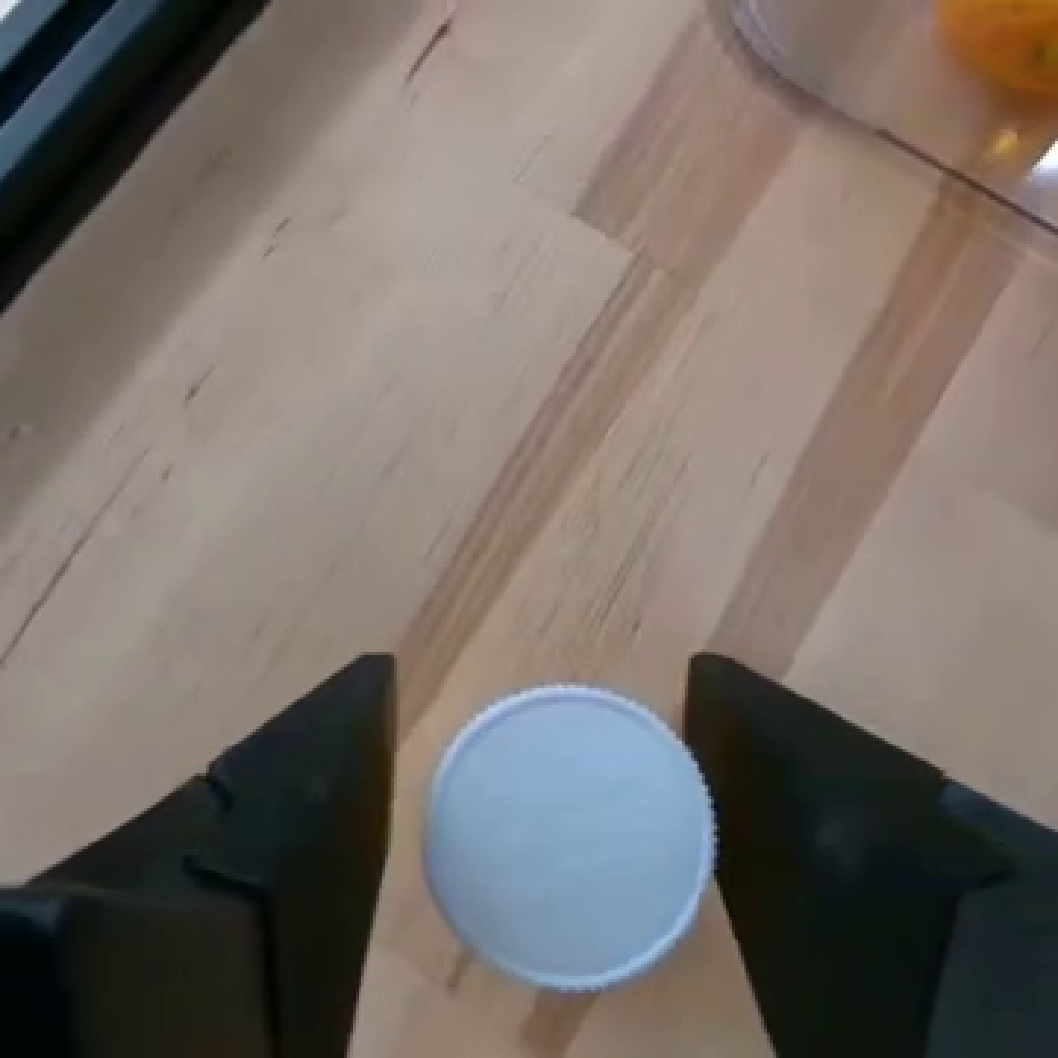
Does the white cap seen at column 571, row 806 measure wider than 0.013 m across?

yes

